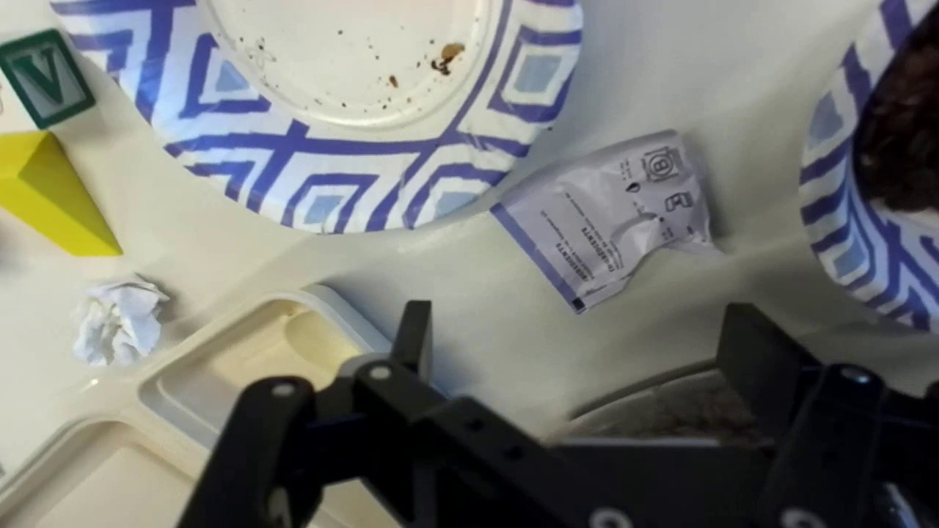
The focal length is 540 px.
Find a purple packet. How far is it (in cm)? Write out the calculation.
Pixel: (616, 208)
Endpoints: (530, 257), (698, 174)
Size in the image = sqrt((698 - 530)**2 + (257 - 174)**2) = 187 px
Physical size ~ 7.4 cm
Distance = focal length * physical size / size in the image = 540 * 7.4 / 187 = 21.4 cm
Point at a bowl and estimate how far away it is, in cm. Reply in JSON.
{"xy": [829, 213], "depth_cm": 16.5}
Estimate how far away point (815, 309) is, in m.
0.229
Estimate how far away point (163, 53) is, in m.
0.177
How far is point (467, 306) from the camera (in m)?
0.255
